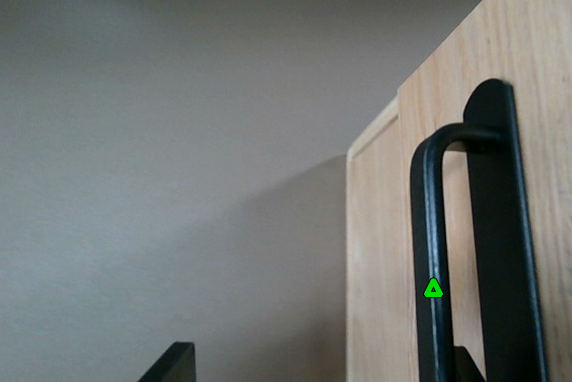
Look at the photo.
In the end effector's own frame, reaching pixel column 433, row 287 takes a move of 4cm to the right, 3cm up and 3cm back.
